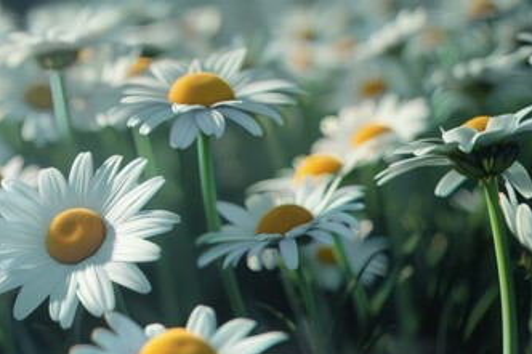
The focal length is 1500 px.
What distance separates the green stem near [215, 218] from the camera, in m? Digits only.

0.409

